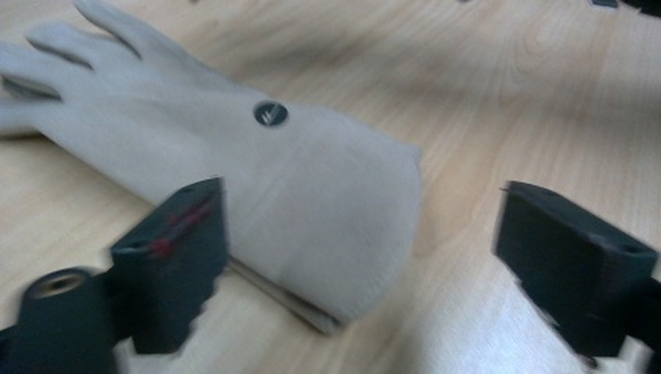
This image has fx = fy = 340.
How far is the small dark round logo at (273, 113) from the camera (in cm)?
16.5
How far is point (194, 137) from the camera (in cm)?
16.0
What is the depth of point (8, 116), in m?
0.172
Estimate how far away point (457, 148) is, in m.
0.187
